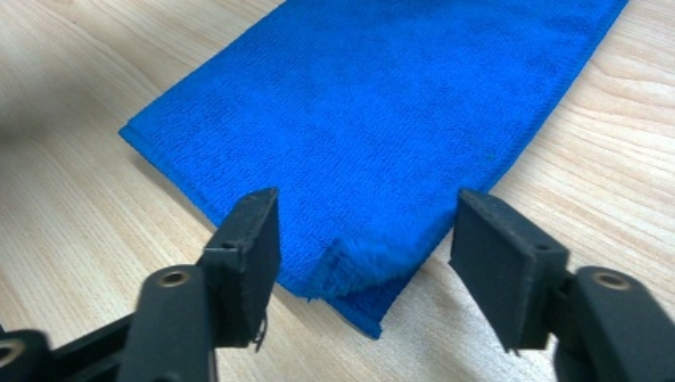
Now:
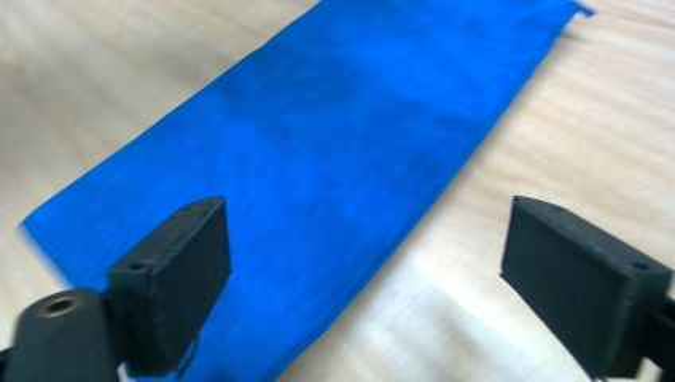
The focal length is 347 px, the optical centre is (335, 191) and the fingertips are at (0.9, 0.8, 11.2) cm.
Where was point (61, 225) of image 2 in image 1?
[164, 131]
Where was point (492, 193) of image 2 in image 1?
[617, 91]
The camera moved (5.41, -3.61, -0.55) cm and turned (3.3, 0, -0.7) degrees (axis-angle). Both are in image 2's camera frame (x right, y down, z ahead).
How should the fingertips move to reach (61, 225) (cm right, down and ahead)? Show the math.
Same point in image 1: (164, 131)
Lens distortion: small
Without the rotation = (164, 131) rotated by (-3.3, 0, 0.7) degrees = (166, 149)
Disparity in x = 166 - 61 = 105 px
Pixels from centre = 166 - 335 = -169 px
Depth = (focal length · move right - pixels from centre · move ahead) / disparity = (347 · 5.41 - (-169) · (-0.55)) / 105 = (1877.27 - 92.95) / 105 = 1784.32 / 105 = 17.0 cm
Right of the camera ≈ -13.6 cm
Down from the camera ≈ 1.7 cm
Offset = (right, down, depth) - fingertips = (-13.6, 1.7, 17.0) - (0.9, 0.8, 11.2) = (-14.5, 0.9, 5.8) cm
Would the fingertips close on that exact spot? no
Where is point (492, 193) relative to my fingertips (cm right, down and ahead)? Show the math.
Same point in image 1: (617, 91)
Lens distortion: small
Without the rotation = (617, 91) rotated by (-3.3, 0, 0.7) degrees = (614, 116)
Disparity in x = 614 - 492 = 122 px
Pixels from centre = 614 - 335 = 279 px
Depth = (focal length · move right - pixels from centre · move ahead) / disparity = (347 · 5.41 - 279 · (-0.55)) / 122 = (1877.27 - (-153.45)) / 122 = 2030.72 / 122 = 16.6 cm
Right of the camera = (x - centre x) · depth / focal length = (492 - 335) · 16.6 / 347 = 7.5 cm
Down from the camera = (y - centre y) · depth / focal length = (193 - 191) · 16.6 / 347 = 0.1 cm
Offset = (right, down, depth) - fingertips = (7.5, 0.1, 16.6) - (0.9, 0.8, 11.2) = (6.6, -0.7, 5.4) cm
Would the fingertips close on that exact spot? no
